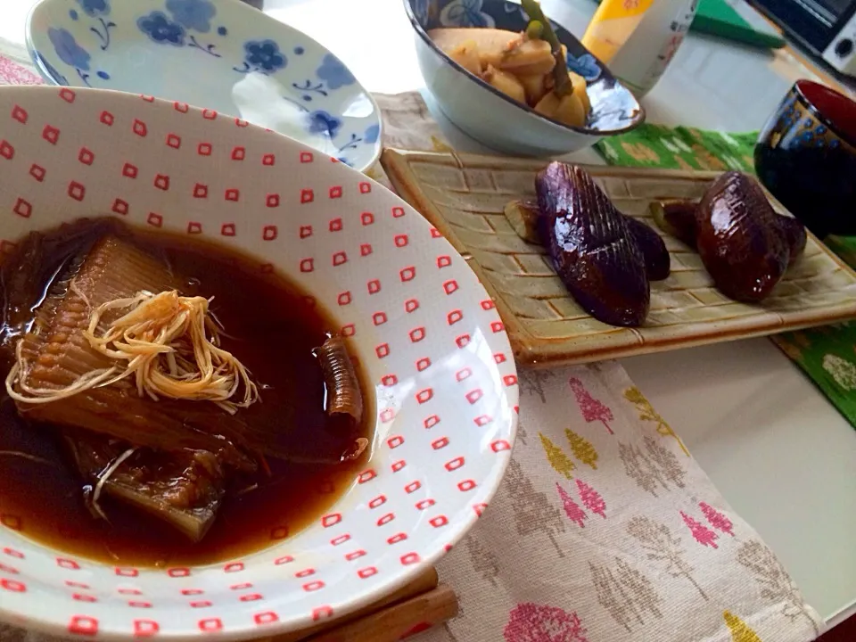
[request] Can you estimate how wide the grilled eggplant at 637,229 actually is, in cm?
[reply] Around 3.9 centimeters across.
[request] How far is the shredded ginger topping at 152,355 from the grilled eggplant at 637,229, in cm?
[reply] Just about 23.8 centimeters.
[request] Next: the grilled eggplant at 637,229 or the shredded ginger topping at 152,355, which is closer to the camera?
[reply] The closer one is the shredded ginger topping.
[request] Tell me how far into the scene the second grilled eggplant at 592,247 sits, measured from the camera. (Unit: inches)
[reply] About 15.1 inches.
